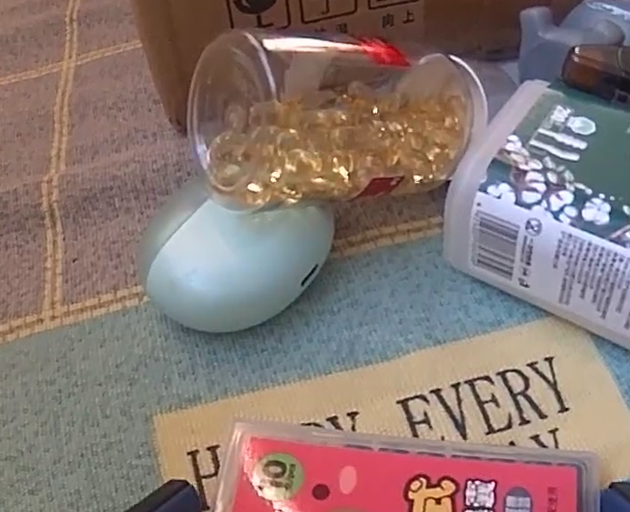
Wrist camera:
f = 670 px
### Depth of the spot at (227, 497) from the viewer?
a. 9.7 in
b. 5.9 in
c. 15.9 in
b

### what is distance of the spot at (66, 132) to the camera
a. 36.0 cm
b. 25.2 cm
b

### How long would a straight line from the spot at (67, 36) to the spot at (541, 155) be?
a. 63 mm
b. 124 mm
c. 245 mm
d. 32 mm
c

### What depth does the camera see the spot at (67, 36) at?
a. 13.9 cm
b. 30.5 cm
b

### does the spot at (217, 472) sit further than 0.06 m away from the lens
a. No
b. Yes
b

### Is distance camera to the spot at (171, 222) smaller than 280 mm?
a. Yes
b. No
a

